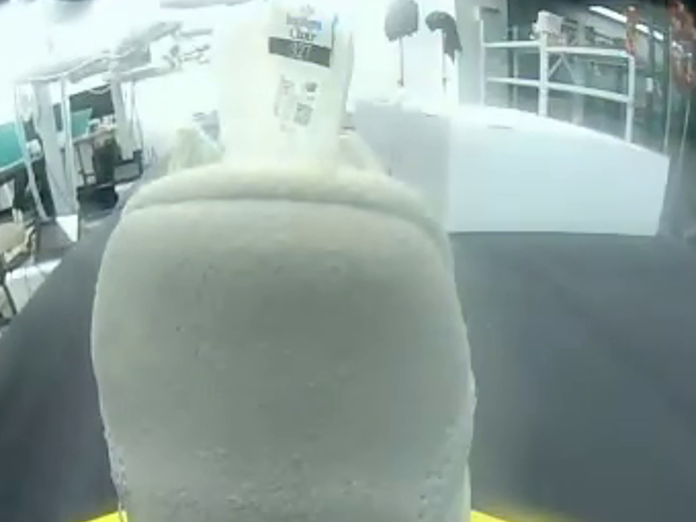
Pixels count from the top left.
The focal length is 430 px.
**Question:** Camera-to-spot at x=87, y=213 range?
**Answer:** 214.0 centimetres.

**Question:** Which sits further from the lens, the spot at x=553, y=72 or the spot at x=152, y=475?
**Answer:** The spot at x=553, y=72.

**Question:** What's the z-distance of the spot at x=365, y=301 from the camera?
**Answer:** 5.7 centimetres.

**Question:** how far is it the spot at x=365, y=301 to the spot at x=87, y=213
**Answer:** 256.7 centimetres.

**Question:** Out of the spot at x=451, y=21 and the spot at x=619, y=426, which one is the farther away?
**Answer:** The spot at x=451, y=21.

